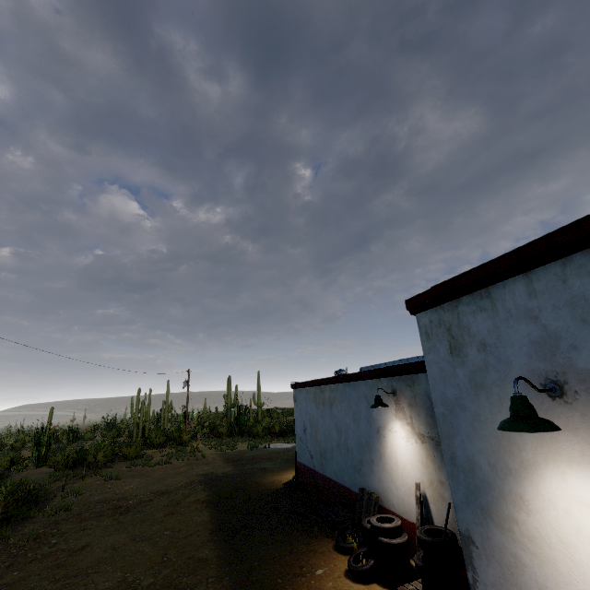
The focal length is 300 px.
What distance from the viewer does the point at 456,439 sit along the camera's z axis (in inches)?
152

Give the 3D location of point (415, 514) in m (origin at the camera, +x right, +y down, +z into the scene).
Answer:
(2.70, 4.93, 6.62)

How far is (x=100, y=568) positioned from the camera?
7281mm

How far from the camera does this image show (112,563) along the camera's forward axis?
7430mm

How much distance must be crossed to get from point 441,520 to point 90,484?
19.7 m

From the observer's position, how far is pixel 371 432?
27.2 feet

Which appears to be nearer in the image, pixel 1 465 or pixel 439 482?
pixel 439 482

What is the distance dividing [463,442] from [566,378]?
1533mm

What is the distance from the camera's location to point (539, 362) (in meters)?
2.99

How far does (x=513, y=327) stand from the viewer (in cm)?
324

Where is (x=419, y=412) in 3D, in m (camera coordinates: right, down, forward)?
(2.81, 2.64, 6.64)

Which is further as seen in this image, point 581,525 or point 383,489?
point 383,489

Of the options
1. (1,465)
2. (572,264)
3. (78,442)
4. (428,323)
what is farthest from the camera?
(78,442)

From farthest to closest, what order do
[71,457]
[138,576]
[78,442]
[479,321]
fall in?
[78,442], [71,457], [138,576], [479,321]

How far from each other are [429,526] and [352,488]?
153 inches

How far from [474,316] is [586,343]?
3.72ft

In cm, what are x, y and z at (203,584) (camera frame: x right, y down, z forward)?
(-197, 620, 633)

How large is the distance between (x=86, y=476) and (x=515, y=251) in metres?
26.0

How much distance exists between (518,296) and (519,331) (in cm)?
38

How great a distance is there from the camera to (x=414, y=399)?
22.4 ft

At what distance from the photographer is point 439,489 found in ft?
19.8

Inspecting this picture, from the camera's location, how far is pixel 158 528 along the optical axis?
9.35 meters

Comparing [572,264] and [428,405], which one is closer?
[572,264]
